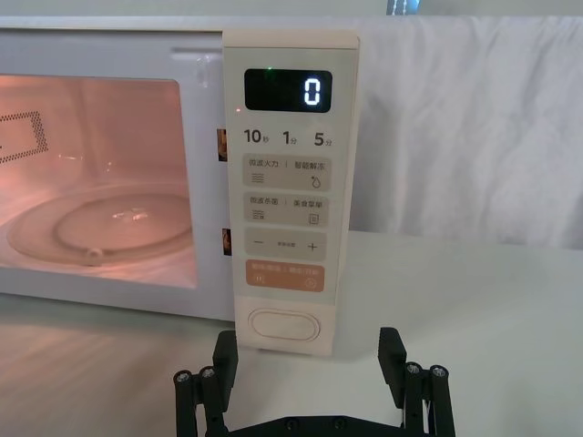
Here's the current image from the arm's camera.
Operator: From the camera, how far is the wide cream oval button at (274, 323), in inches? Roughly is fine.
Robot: Looks like 11 inches.
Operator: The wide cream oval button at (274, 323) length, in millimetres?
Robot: Looks like 57 millimetres.
